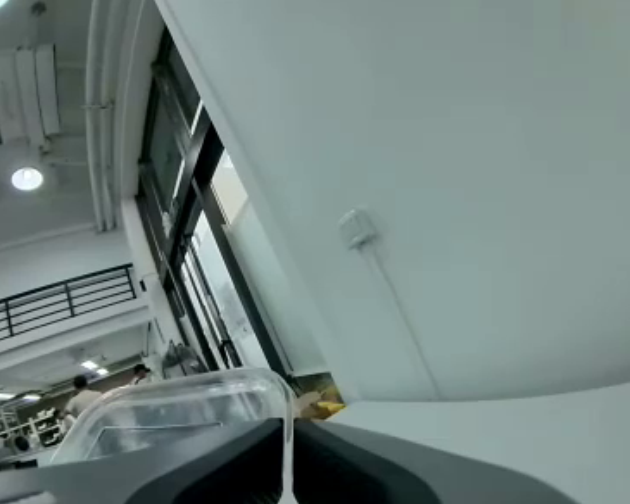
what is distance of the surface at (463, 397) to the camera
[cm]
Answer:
That's 56.7 centimetres.
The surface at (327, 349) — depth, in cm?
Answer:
Somewhere near 90.5 centimetres.
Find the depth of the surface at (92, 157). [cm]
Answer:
The camera is 360.7 centimetres from the surface at (92, 157).
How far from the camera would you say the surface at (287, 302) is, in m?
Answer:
It's 1.669 metres away.
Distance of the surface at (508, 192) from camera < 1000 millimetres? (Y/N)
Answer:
Y.
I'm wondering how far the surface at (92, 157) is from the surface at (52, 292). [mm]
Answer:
My estimate is 2742 millimetres.
